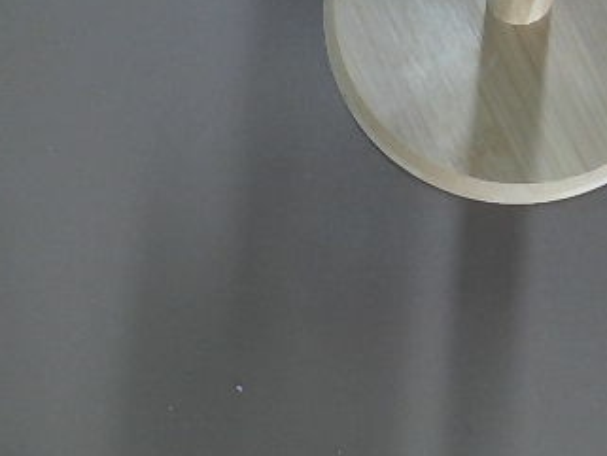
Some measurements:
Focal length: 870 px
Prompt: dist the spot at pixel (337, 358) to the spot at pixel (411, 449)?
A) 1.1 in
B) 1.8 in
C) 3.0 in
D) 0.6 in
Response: B)

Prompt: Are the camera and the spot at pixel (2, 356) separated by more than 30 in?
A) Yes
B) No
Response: B)

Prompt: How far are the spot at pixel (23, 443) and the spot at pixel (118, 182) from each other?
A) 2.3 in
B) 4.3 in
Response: B)

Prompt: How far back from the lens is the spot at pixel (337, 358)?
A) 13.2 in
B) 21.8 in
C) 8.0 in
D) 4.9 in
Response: A)

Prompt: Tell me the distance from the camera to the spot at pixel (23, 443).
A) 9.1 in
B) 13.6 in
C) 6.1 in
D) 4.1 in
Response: B)

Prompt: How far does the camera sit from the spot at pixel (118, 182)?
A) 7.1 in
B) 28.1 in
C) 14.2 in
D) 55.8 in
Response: C)

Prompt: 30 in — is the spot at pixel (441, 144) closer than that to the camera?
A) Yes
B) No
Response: A)

